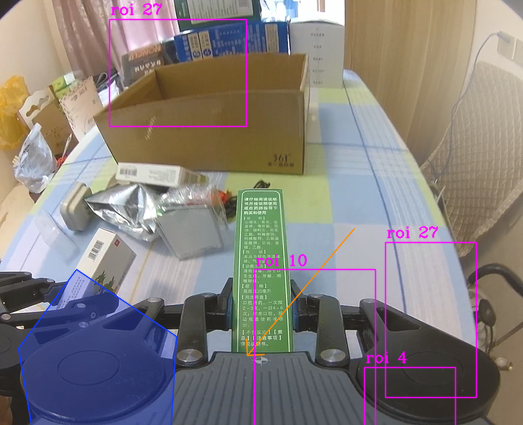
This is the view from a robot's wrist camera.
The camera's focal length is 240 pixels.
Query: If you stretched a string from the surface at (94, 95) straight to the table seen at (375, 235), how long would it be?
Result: It's about 165.4 cm.
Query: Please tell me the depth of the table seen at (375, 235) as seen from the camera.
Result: The table seen at (375, 235) sits about 26.8 cm away.
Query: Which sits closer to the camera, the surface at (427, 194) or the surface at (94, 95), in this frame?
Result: The surface at (427, 194) is nearer the lens.
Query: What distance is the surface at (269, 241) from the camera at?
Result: Its depth is about 13.0 cm.
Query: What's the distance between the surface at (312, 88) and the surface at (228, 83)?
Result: About 23.4 cm apart.
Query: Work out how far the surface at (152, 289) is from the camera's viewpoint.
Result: It's 25.0 cm away.
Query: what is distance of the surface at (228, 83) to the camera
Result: It's about 43.6 cm away.
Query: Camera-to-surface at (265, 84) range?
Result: It's roughly 42.8 cm from the lens.
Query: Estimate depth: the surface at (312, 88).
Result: Roughly 54.7 cm.
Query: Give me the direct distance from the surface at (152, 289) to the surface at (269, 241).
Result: My estimate is 18.5 cm.
